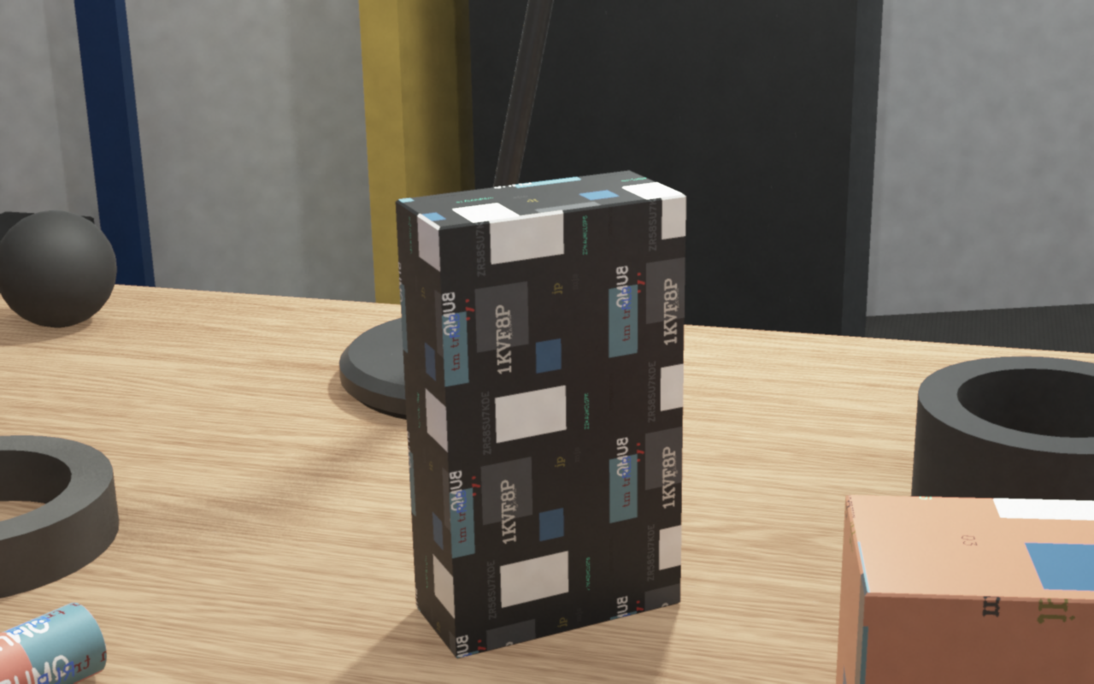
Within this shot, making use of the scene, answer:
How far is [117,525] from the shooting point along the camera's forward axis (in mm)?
646

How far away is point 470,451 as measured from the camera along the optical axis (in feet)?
1.717

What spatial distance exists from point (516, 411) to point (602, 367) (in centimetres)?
3.4

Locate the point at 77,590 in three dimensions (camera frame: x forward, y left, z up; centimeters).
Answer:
(59.9, 18.0, -9.5)

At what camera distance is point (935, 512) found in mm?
478

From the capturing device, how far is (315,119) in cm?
304.7

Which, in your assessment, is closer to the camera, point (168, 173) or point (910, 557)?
point (910, 557)

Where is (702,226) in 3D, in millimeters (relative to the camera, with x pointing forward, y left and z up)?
(2205, -219, 164)

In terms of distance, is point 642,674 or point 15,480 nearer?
point 642,674

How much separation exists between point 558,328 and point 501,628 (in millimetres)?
111

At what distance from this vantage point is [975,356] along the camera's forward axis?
826mm

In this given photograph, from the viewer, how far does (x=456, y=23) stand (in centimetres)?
238.9

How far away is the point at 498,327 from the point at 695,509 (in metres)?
0.180

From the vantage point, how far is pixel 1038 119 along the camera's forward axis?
127.00 inches

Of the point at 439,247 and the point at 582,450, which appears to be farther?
the point at 582,450

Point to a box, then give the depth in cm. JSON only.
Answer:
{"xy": [544, 403], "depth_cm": 53.0}

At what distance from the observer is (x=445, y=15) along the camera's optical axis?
92.00 inches

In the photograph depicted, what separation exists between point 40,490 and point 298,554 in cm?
13.0
